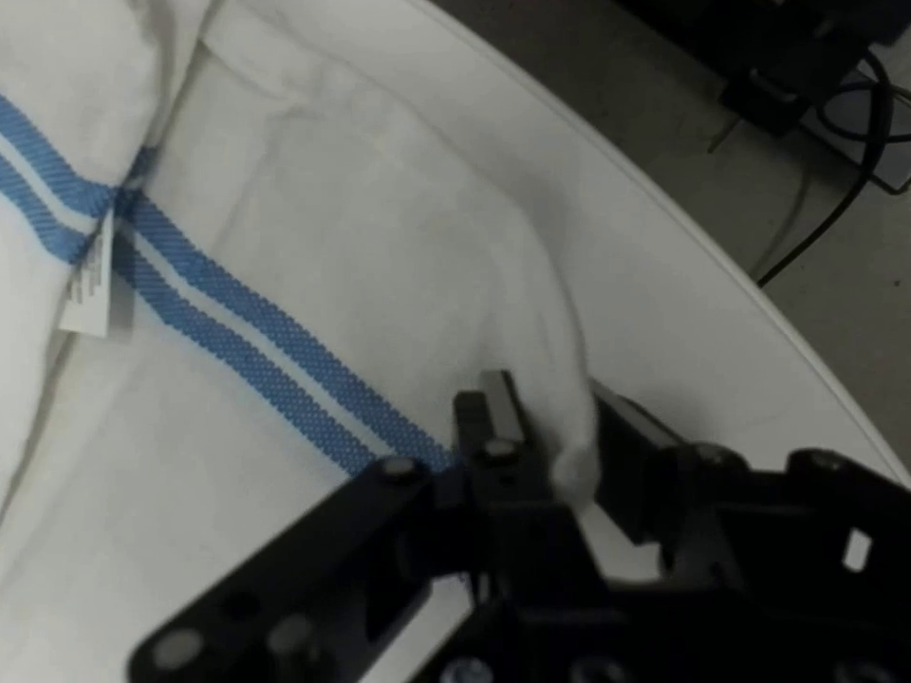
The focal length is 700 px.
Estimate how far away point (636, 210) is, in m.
0.16
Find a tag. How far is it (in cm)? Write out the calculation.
Position in the image: (93, 296)
Opposite edges: (81, 334), (99, 227)
Span in pixels = √((99 − 81)² + (334 − 227)²) = 109 px
True span ≈ 3.2 cm
Depth = focal length × true span / span in pixels = 700 × 3.2 / 109 = 20.6 cm
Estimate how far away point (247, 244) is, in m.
0.18
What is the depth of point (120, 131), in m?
0.18
